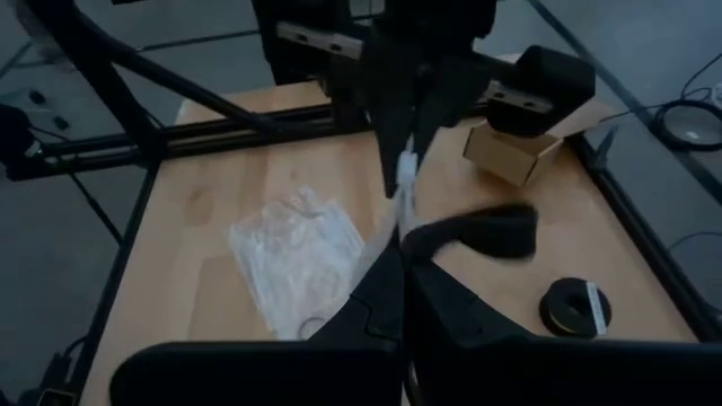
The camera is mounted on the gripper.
Tell me how far into the scene the spot at (606,271) sits, measured from the camera. Give it in centimeters. Answer in JSON. -> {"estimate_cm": 47.0}
Tell me how far into the scene the small cardboard box seen at (513,152) sits, measured from the camera. Give it in centimeters. Answer in JSON. -> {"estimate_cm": 50.7}
Tell me how far into the scene the black round disc seen at (575,307) sits, measured from the camera. Give it in centimeters. Answer in JSON. -> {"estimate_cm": 41.9}
Tell me how far into the scene the spot at (172,77) sits, measured from the camera. Give it in centimeters. Answer in JSON. -> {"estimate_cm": 56.0}
